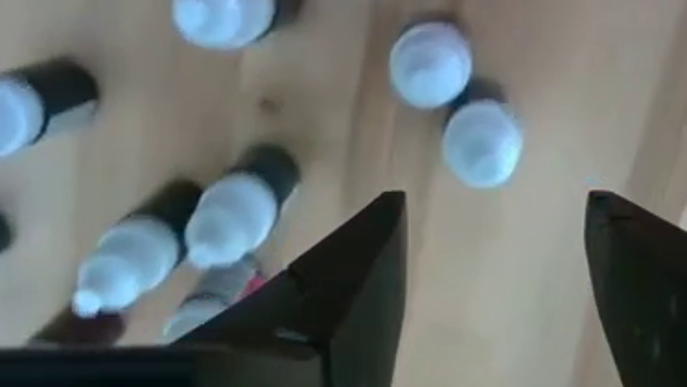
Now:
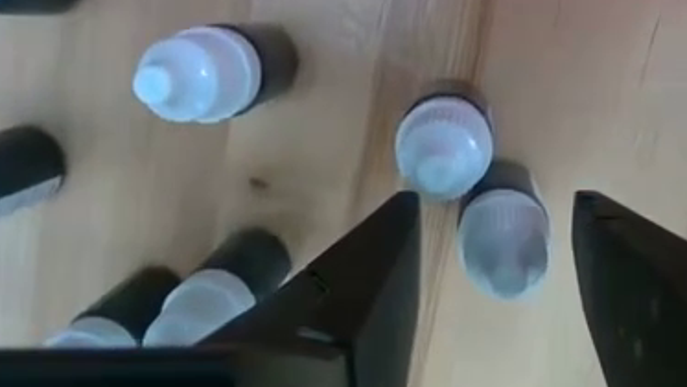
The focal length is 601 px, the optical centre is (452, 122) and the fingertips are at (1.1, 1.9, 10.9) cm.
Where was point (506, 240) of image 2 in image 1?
[485, 138]
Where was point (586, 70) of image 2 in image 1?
[554, 0]
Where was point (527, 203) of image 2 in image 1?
[504, 111]
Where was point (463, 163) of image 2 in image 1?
[447, 79]
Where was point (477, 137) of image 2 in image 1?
[459, 59]
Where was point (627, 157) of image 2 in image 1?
[589, 76]
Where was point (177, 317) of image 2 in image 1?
[214, 210]
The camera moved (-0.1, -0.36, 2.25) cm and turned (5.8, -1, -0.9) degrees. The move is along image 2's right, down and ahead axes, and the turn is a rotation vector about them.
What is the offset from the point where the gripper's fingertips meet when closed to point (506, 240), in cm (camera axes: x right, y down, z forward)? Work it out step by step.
Same point in image 1: (485, 138)
Lens distortion: small
Corrected for the turn = (485, 138) rotated by (-5.8, 1, 0.9) degrees = (495, 200)
Disparity in y = 200 − 240 = -40 px
Pixels from centre = 200 − 122 = 78 px
Depth = (focal length × move down − pixels from centre × move ahead) / disparity = (601 × (-0.36) − 78 × 2.25) / (-40) = (-216.36 − 175.5) / (-40) = -391.86 / (-40) = 9.8 cm
Right of the camera = (x − centre x) × depth / focal length = (506 − 452) × 9.8 / 601 = 0.9 cm
Down from the camera = (y − centre y) × depth / focal length = (240 − 122) × 9.8 / 601 = 1.9 cm
Offset = (right, down, depth) − fingertips = (0.9, 1.9, 9.8) − (1.1, 1.9, 10.9) = (-0.2, 0.0, -1.1) cm
Between the fingers? yes
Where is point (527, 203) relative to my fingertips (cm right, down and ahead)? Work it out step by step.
Same point in image 1: (504, 111)
Lens distortion: small
Corrected for the turn = (504, 111) rotated by (-5.8, 1, 0.9) degrees = (514, 173)
Disparity in y = 173 − 203 = -30 px
Pixels from centre = 173 − 122 = 51 px
Depth = (focal length × move down − pixels from centre × move ahead) / disparity = (601 × (-0.36) − 51 × 2.25) / (-30) = (-216.36 − 114.75) / (-30) = -331.11 / (-30) = 11.0 cm
Right of the camera = (x − centre x) × depth / focal length = (527 − 452) × 11.0 / 601 = 1.4 cm
Down from the camera = (y − centre y) × depth / focal length = (203 − 122) × 11.0 / 601 = 1.5 cm
Offset = (right, down, depth) − fingertips = (1.4, 1.5, 11.0) − (1.1, 1.9, 10.9) = (0.3, -0.4, 0.1) cm
Between the fingers? yes
